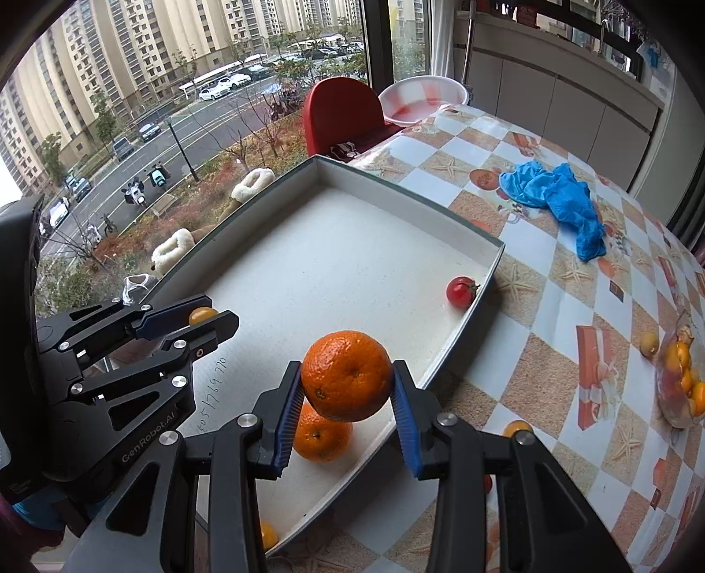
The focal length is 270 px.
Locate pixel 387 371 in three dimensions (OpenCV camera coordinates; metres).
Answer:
(0.017, 0.028, 0.104)

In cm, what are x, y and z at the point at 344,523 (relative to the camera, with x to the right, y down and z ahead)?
(-0.1, 14.1, 12.9)

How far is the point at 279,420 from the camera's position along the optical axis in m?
0.077

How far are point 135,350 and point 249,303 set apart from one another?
0.113m

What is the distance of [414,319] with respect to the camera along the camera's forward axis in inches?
7.63

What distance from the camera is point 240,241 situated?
24.3 cm

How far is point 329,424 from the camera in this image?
0.444ft

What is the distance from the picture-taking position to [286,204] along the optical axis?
0.264m

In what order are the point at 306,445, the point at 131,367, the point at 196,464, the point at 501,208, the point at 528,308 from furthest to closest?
the point at 501,208
the point at 528,308
the point at 306,445
the point at 131,367
the point at 196,464

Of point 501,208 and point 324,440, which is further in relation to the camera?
point 501,208

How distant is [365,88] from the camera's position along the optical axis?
70.4 cm

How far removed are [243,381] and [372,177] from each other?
0.678 feet

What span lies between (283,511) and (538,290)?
26.4 cm

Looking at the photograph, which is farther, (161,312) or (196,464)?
(161,312)

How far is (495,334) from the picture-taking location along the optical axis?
0.183 m

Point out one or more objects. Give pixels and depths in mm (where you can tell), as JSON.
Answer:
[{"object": "shallow white box", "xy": [463, 309]}, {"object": "large orange", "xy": [348, 375], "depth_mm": 97}, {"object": "loose yellow fruit", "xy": [649, 344]}]

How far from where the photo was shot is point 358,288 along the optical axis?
211 millimetres

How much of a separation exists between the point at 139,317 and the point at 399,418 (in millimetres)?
159
